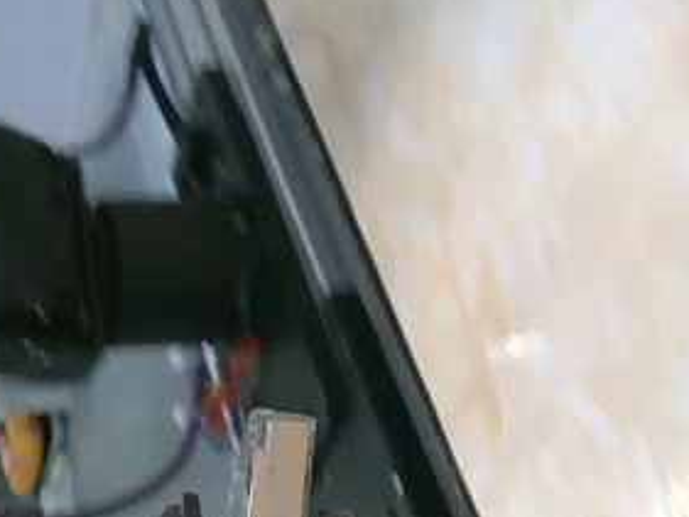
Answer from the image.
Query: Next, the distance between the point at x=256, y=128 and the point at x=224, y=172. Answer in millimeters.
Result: Roughly 25 mm.
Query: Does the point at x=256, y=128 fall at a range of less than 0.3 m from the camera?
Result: No.
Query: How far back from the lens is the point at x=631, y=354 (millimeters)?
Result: Roughly 245 mm.
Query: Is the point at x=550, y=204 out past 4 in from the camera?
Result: Yes.
